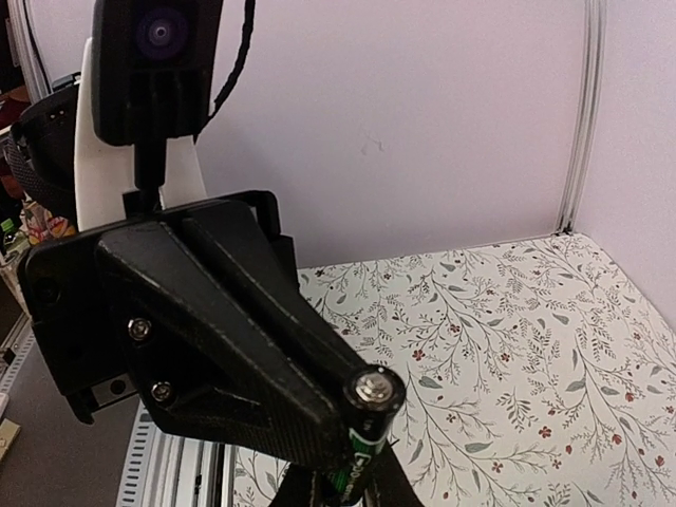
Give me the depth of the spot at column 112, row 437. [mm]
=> Close to 390 millimetres.
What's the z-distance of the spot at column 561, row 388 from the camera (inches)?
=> The spot at column 561, row 388 sits about 16 inches away.
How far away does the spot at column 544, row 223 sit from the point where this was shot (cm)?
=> It's 74 centimetres away.
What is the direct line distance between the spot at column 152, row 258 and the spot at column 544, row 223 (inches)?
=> Just about 33 inches.
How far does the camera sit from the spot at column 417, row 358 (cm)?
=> About 48 centimetres.
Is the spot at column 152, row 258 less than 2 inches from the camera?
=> no
